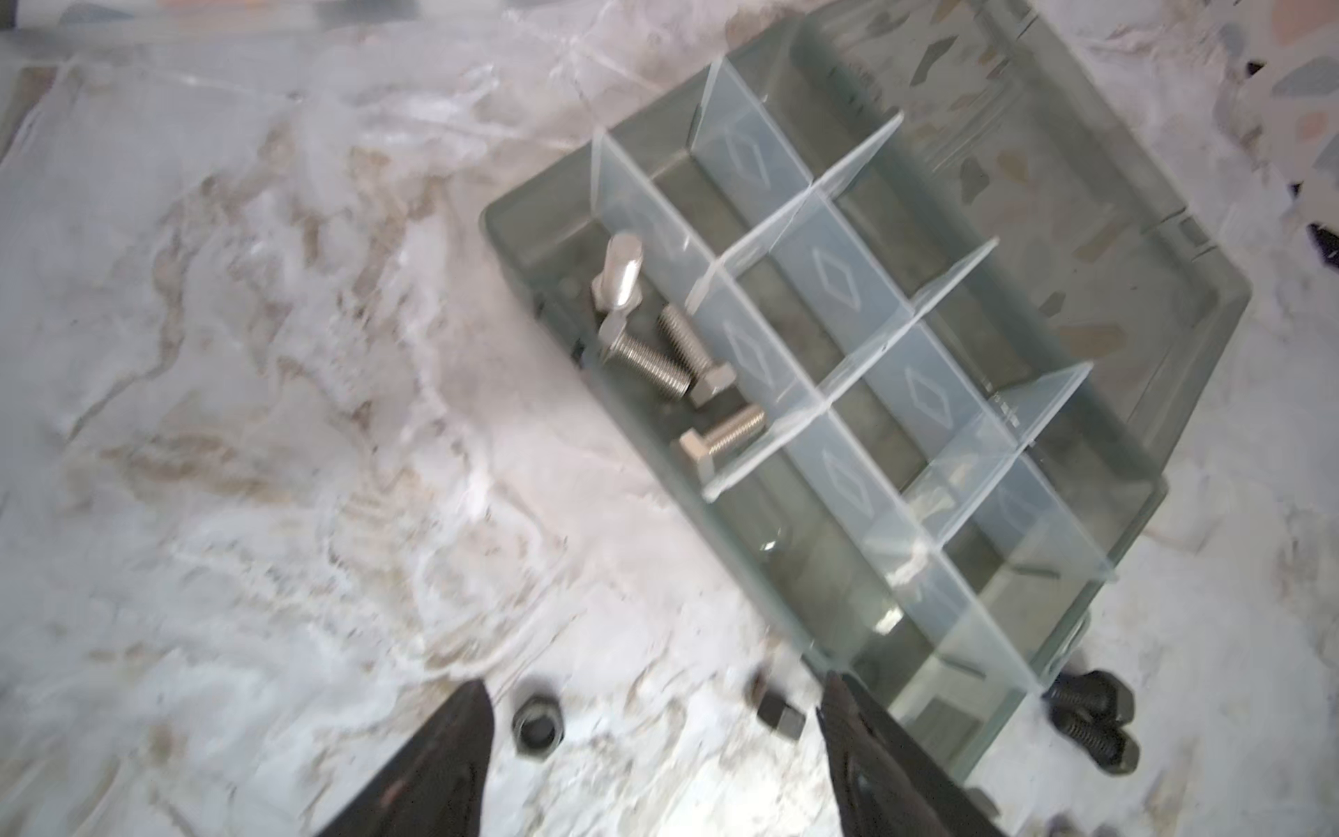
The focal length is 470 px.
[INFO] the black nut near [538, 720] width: 2 cm
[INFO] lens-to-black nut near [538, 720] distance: 21 cm
